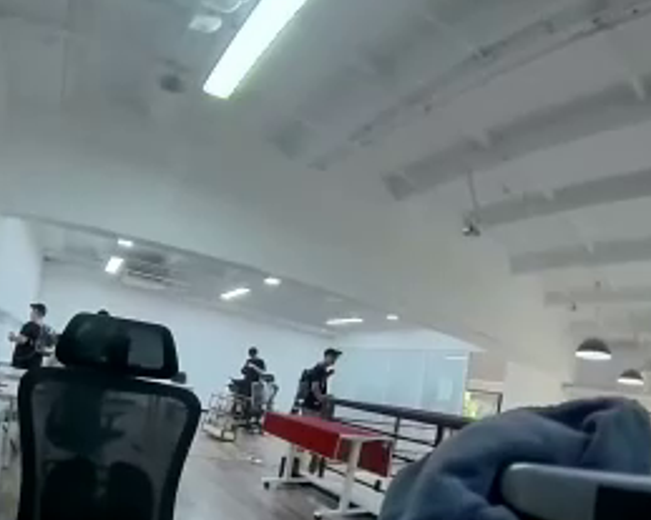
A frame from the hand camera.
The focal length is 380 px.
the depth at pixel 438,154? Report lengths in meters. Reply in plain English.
I'd say 4.18 m.
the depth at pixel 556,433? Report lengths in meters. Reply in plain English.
I'd say 0.17 m.
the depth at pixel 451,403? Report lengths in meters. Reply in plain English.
I'd say 5.06 m.
